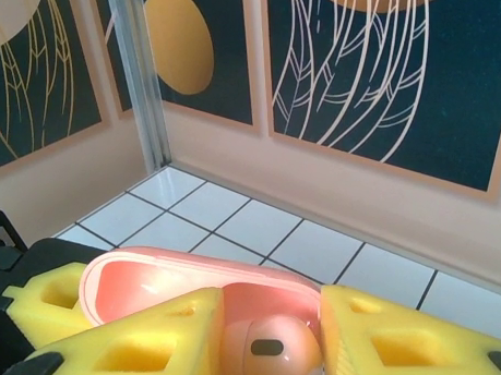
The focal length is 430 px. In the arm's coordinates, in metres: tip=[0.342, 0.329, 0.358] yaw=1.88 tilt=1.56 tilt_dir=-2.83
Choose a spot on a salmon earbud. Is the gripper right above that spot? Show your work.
Salmon earbud: pixel (266, 351)
Going straight down, the gripper lands at: (273, 309)
Error right in the image ≈ -0.001 m
Error up in the image ≈ -0.010 m
Image right, in the arm's axes = (cos(yaw), sin(yaw)) = (cos(1.88), sin(1.88)) = (-0.304, 0.953)
Image up, in the arm's axes = (-sin(yaw), cos(yaw)) = (-0.953, -0.304)
Move = error right × image right + error up × image up = -0.001 × (-0.304, 0.953) + (-0.010) × (-0.953, -0.304) = (0.010, 0.002) m
Target = tip + move = (0.342, 0.329) + (0.010, 0.002) = (0.352, 0.331) m
Length of the move = √(0.010² + 0.002²) = 0.010 m
Lined up (within 0.02 m)? 0.010 < 0.02, so yes
